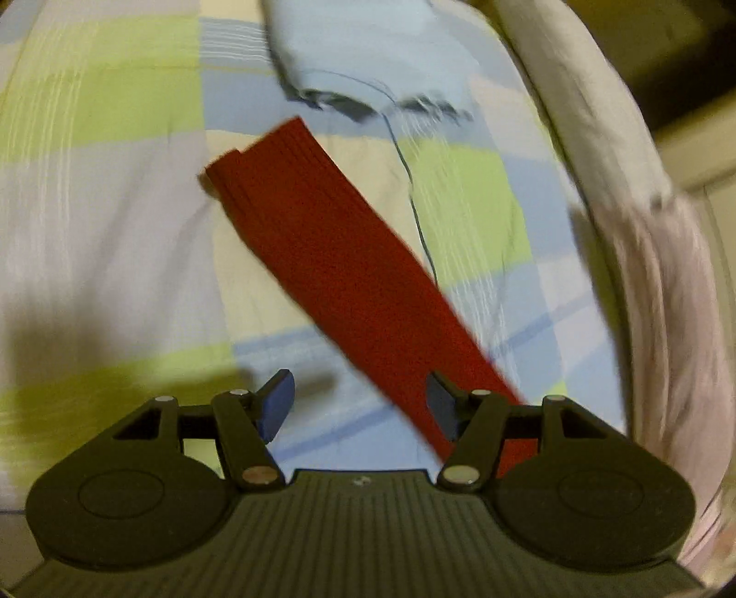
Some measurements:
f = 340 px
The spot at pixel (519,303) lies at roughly 32.3 centimetres from the camera.
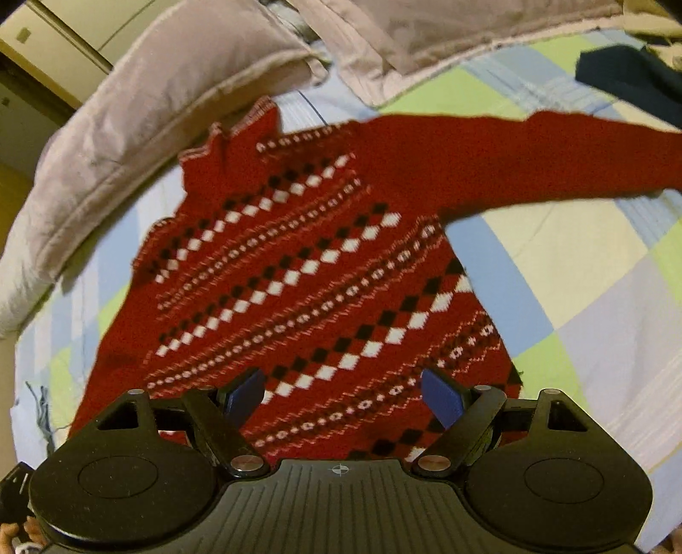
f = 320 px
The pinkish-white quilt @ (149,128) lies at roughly 39.2 centimetres from the camera.
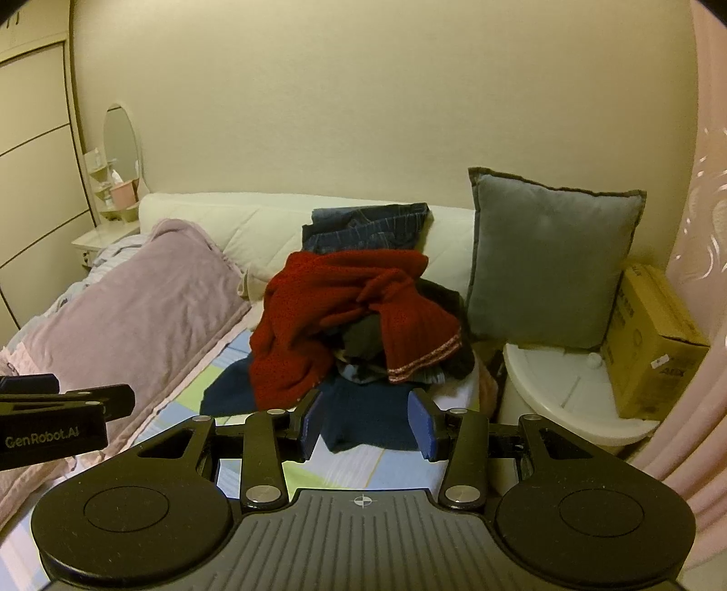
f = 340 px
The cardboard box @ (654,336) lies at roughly 43.0 centimetres from the camera.
